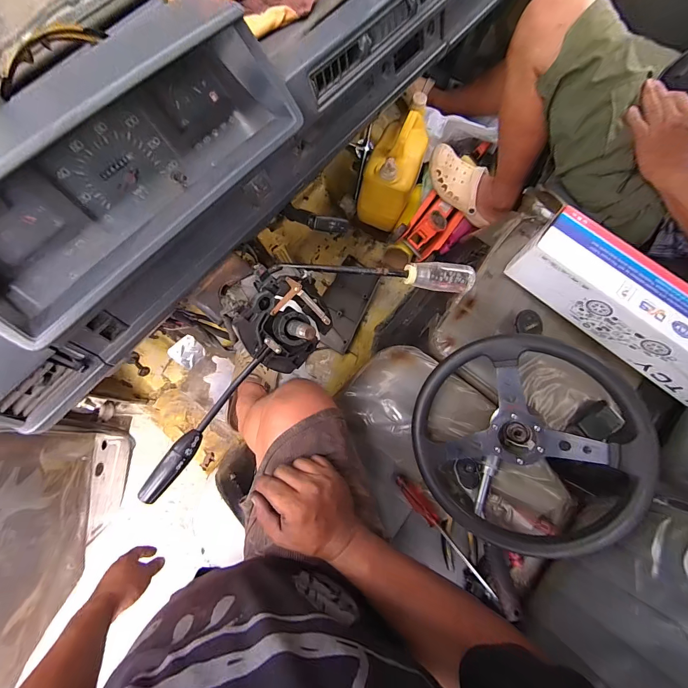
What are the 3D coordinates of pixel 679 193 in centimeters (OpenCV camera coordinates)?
(68.7, -30.8, 67.5)

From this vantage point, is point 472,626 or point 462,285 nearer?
point 472,626

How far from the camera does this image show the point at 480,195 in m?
0.909

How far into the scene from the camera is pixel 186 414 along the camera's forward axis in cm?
103.1

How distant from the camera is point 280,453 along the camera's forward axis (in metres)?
0.457

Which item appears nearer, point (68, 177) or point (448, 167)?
point (68, 177)

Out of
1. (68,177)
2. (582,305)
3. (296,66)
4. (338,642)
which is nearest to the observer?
(338,642)

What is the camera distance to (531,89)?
62.6 centimetres

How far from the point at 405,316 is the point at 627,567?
24.99 inches

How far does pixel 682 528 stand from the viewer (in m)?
0.432

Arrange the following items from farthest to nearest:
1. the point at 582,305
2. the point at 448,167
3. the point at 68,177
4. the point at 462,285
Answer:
the point at 448,167
the point at 582,305
the point at 462,285
the point at 68,177

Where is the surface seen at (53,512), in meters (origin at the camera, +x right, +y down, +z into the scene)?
(-0.601, 0.348, 0.682)

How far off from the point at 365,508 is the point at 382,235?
88.0cm

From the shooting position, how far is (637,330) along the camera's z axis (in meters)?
0.523

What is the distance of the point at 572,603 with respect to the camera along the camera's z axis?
489mm

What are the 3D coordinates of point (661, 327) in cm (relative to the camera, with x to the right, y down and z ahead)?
(47.4, -2.5, 49.2)

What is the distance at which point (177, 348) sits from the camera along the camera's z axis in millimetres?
853

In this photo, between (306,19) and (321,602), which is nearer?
(321,602)

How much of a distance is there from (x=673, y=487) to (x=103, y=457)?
128.3cm

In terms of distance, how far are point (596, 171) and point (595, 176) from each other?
0.40 inches

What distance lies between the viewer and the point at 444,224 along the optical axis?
0.909 m

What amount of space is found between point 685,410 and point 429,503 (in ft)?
1.535

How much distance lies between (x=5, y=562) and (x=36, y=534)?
6.3cm
